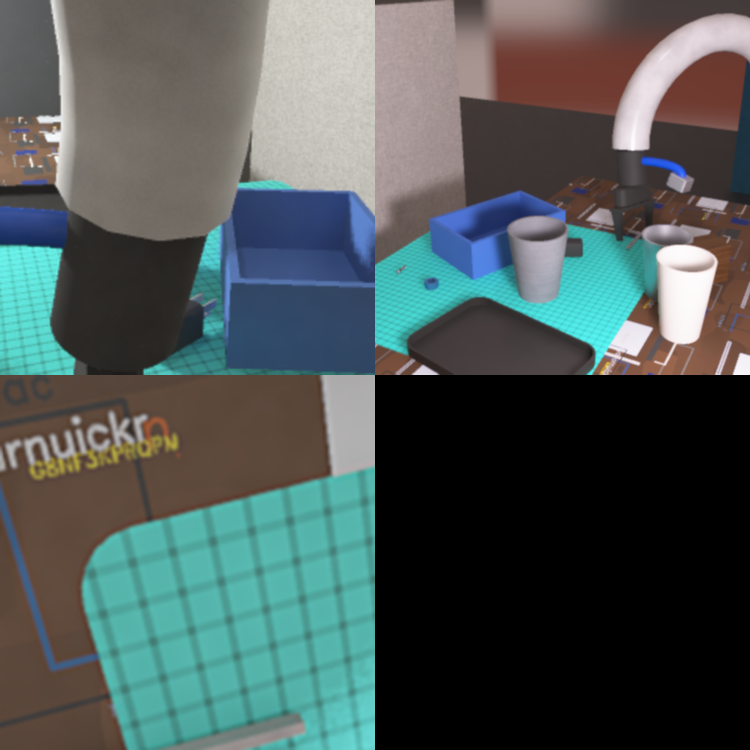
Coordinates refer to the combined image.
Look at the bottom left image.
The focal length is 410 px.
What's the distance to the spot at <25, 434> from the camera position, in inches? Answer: 4.1 inches.
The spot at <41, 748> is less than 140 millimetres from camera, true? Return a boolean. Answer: True
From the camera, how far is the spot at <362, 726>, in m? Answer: 0.128 metres.
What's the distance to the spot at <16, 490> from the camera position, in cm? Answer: 10.3 centimetres.
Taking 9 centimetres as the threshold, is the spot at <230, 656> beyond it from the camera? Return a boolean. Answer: True
